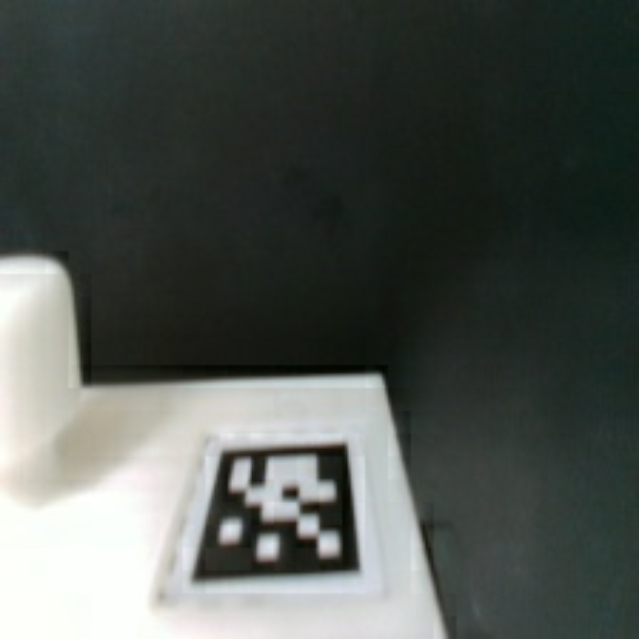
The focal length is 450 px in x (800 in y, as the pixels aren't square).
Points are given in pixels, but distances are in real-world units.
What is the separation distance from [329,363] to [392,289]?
0.055 ft

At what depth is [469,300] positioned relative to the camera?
0.098m

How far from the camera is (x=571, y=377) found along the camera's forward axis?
3.98 inches

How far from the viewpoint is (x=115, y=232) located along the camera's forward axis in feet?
0.313

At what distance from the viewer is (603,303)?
0.098 meters

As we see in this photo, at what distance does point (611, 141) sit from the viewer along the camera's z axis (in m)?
0.093

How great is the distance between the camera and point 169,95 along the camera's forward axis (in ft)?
0.298

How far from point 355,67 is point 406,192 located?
0.71 inches

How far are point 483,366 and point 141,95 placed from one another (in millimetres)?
79

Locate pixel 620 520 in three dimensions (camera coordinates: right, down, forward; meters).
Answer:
(0.070, 0.027, 0.107)

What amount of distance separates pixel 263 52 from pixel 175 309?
36 mm

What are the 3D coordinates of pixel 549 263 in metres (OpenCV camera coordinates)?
(0.048, -0.006, 0.097)

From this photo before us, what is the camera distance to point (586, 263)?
9.7cm

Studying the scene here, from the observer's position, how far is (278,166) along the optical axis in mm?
93

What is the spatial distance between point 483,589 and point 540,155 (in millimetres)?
58

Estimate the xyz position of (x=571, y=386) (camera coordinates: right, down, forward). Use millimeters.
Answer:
(56, 9, 101)

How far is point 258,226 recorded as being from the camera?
0.095 m
